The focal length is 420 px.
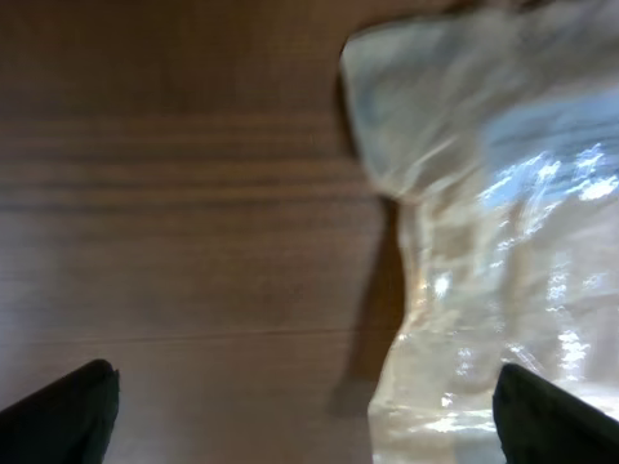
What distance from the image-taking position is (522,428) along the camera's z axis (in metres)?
0.08

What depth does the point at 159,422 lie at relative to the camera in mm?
226

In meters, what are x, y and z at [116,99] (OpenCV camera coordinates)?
(-0.072, -0.049, 0.154)

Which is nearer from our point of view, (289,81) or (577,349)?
(289,81)

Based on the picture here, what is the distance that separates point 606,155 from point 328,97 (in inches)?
4.60

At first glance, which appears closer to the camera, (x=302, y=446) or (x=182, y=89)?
(x=182, y=89)

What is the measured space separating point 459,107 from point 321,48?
0.06 m

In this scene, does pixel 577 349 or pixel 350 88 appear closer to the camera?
pixel 350 88

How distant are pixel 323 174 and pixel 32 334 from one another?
15.8 cm

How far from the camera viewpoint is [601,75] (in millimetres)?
157

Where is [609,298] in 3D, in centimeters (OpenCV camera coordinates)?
(14.5, 3.2, 20.3)

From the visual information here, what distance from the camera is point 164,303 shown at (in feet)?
0.63

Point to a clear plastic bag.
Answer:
(542,232)

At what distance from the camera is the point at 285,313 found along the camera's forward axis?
19.9 cm

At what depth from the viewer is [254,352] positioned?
20.8cm

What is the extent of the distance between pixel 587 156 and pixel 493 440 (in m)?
0.17

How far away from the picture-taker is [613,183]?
0.18 m

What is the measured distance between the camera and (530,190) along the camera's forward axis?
176mm
